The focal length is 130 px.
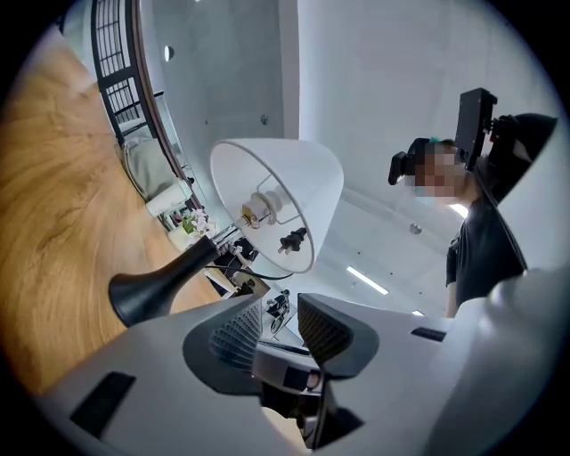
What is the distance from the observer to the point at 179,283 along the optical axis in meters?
0.124

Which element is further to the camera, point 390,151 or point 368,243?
point 368,243

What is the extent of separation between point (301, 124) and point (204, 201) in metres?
5.109

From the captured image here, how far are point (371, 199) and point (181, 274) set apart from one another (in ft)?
9.168

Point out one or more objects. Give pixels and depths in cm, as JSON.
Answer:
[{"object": "shade", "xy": [288, 190], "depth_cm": 10.2}]

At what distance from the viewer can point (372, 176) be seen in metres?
1.981

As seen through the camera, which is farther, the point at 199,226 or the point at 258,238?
the point at 199,226

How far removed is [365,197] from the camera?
7.499ft

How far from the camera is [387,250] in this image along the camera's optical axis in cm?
253.3

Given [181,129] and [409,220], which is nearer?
[409,220]

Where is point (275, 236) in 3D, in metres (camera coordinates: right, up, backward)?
(-0.014, -0.013, -0.216)

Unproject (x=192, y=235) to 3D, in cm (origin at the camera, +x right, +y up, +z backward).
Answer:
(-38.2, -3.0, -49.8)

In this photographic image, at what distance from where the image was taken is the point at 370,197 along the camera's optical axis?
87.29 inches

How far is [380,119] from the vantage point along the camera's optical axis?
1.356 metres

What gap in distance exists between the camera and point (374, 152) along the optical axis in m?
1.726

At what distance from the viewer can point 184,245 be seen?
498 mm

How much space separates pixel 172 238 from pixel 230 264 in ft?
5.283

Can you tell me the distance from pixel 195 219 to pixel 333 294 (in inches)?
176.61
